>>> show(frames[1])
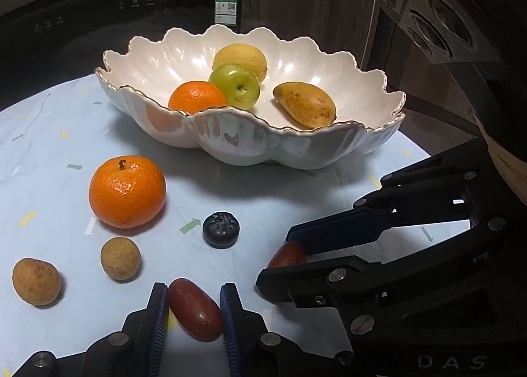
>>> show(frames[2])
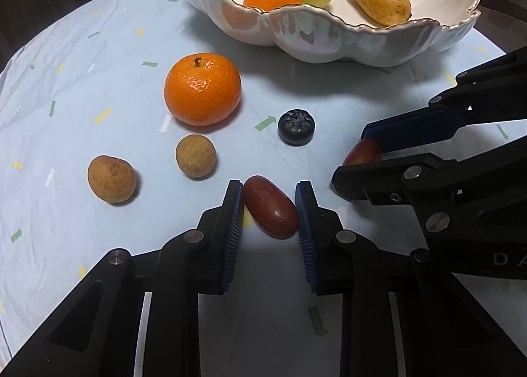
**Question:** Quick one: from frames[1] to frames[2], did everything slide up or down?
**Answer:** Up

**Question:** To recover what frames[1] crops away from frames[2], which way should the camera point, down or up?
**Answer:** Down

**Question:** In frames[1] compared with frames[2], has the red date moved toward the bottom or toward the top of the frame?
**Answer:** Toward the bottom

